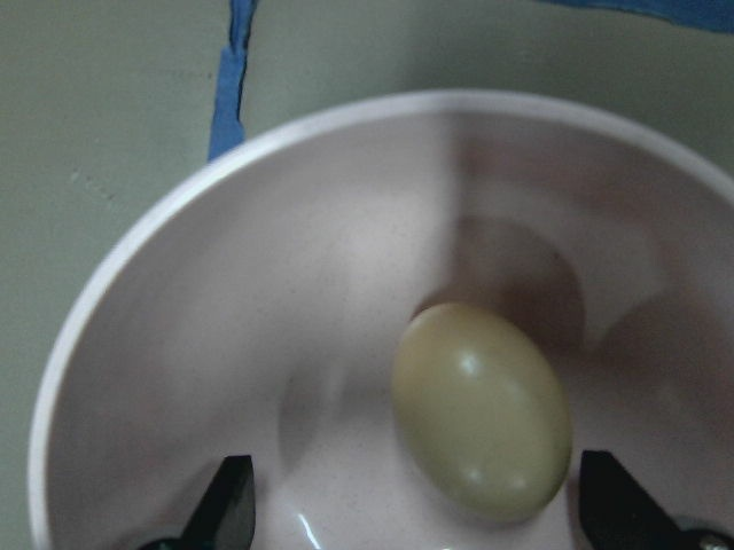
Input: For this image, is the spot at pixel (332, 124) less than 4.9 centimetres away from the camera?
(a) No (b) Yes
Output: (a)
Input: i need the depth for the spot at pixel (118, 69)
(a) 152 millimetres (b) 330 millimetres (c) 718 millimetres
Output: (a)
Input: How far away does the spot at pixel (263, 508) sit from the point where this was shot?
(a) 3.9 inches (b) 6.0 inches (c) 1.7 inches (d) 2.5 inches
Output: (b)
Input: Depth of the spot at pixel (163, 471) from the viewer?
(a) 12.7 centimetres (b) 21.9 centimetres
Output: (a)
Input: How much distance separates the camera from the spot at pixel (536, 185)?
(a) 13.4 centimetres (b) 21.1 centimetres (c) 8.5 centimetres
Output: (a)
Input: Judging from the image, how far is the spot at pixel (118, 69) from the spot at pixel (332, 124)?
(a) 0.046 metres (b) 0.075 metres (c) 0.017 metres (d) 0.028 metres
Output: (b)
